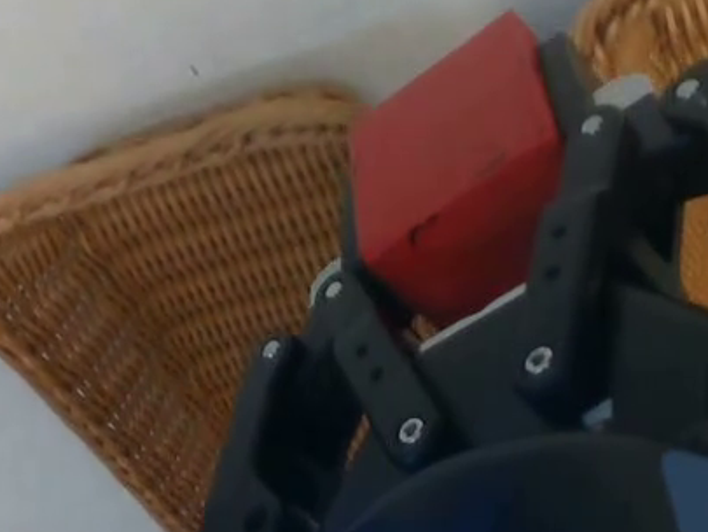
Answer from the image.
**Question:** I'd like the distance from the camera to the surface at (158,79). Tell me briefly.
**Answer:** 42.6 centimeters, roughly.

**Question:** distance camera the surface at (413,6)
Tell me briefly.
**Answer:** Estimated at 39.9 centimeters.

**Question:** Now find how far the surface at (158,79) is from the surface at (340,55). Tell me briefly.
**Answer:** That's roughly 7.4 centimeters.

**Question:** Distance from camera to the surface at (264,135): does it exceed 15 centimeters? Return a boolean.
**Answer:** true

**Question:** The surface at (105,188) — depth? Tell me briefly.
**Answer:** It's roughly 38.4 centimeters from the lens.

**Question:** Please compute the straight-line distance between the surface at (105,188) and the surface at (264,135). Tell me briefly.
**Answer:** approx 6.4 centimeters

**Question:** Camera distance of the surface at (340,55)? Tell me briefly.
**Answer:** Looks like 41.4 centimeters.

